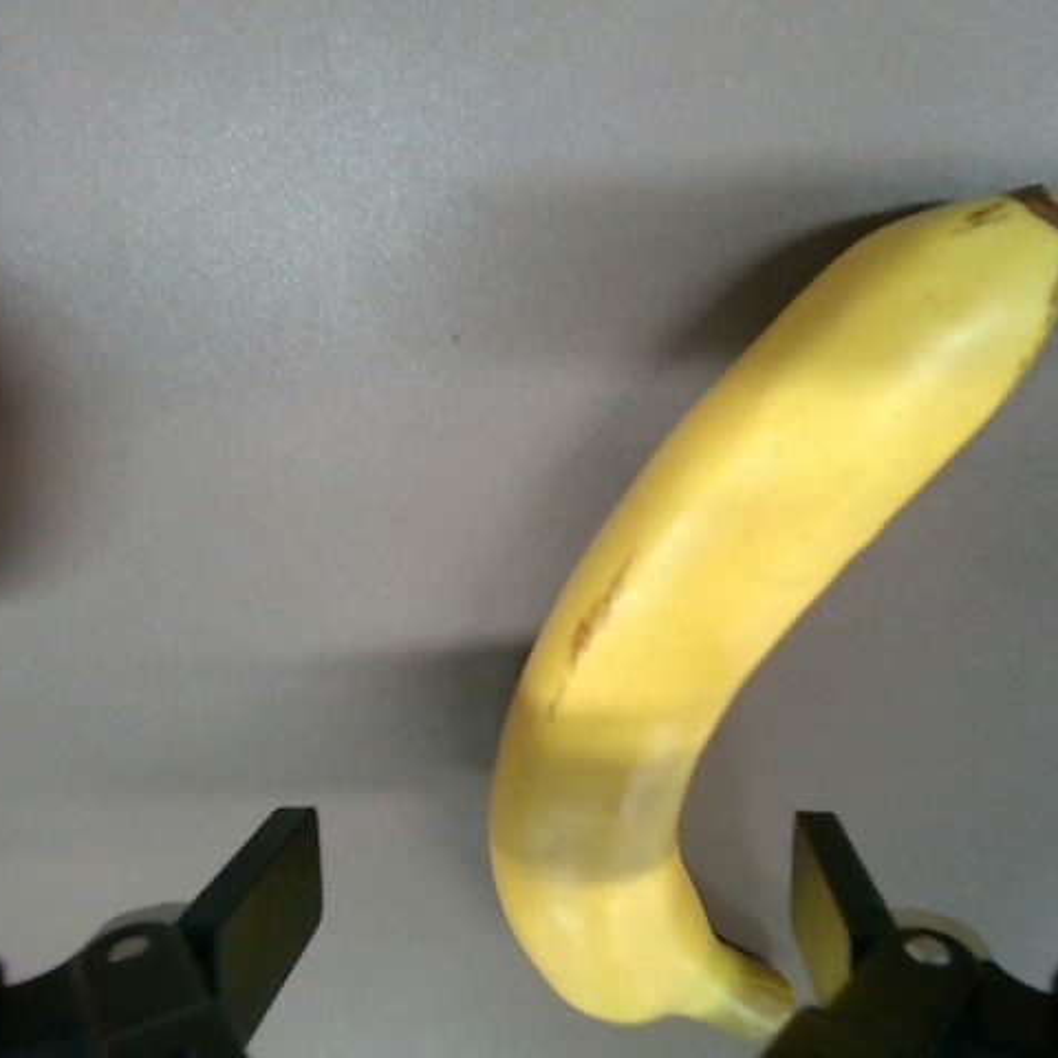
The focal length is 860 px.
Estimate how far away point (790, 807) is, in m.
0.200
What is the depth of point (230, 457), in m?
0.175
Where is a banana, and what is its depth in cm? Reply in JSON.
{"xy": [779, 576], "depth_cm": 14.1}
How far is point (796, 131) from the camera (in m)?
0.153
